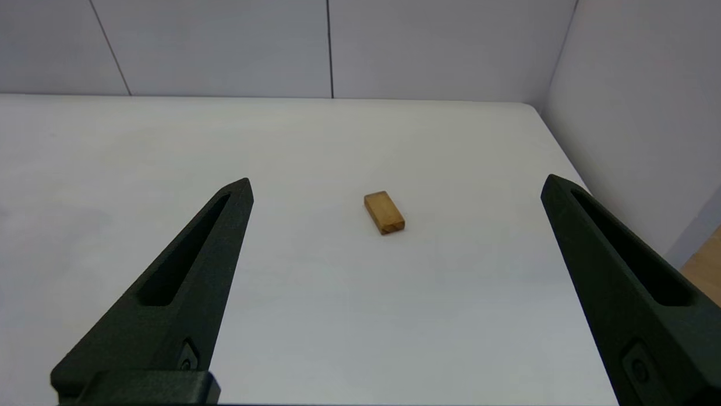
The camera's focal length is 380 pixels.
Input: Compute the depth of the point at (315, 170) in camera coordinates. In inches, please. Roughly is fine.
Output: Maybe 21 inches.
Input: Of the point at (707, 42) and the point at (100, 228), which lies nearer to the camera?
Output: Closer: the point at (707, 42)
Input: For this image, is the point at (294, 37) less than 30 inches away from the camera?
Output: yep
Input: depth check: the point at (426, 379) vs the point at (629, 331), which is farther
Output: That would be the point at (426, 379).
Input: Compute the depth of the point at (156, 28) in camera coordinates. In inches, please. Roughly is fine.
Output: Approximately 26 inches.
